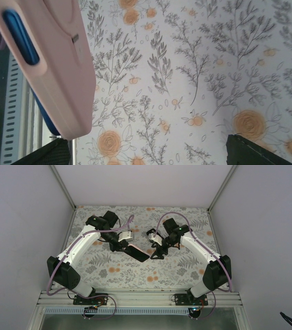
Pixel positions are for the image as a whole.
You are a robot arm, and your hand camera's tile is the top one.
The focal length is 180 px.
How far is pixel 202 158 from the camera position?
23.6cm

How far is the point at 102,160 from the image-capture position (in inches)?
10.67

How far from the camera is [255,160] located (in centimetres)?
7.1

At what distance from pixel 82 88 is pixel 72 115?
2.3cm

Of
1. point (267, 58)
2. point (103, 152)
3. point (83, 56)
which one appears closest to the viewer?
point (83, 56)

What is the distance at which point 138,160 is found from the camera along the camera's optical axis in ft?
0.842

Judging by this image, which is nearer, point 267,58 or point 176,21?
point 267,58

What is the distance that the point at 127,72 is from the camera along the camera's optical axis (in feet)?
0.971

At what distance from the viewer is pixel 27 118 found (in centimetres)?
32.2

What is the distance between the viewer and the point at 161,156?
250 millimetres

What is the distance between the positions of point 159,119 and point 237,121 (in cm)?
10.8

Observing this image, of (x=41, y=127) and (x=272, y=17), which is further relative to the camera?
(x=41, y=127)

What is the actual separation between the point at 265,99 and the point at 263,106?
0.010 meters

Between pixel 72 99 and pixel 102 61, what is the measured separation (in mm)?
247

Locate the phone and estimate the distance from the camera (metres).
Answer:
(19, 33), 0.058 metres

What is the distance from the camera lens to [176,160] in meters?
0.244

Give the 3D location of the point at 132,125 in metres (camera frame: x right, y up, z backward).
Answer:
(-0.021, -0.067, -0.272)

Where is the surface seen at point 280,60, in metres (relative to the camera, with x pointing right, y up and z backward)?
(0.186, 0.030, -0.241)
